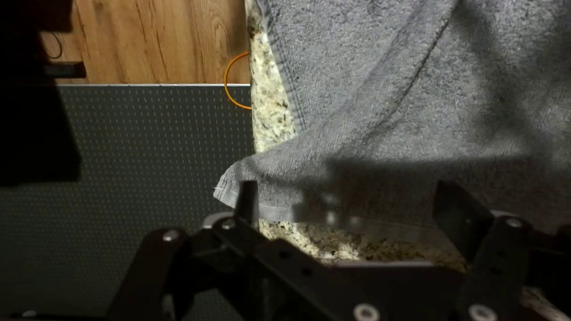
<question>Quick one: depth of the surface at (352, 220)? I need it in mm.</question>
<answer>Roughly 321 mm from the viewpoint.</answer>
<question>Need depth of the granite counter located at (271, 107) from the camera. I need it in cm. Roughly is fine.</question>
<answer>The depth is 28 cm.</answer>
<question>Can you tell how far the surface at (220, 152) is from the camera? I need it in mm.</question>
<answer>Somewhere near 1378 mm.</answer>
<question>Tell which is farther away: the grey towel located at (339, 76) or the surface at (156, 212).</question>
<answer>It's the surface at (156, 212).</answer>
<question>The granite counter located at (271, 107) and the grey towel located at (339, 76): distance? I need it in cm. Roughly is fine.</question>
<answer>Straight line: 6 cm.</answer>
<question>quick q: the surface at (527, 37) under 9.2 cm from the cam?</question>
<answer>No.</answer>
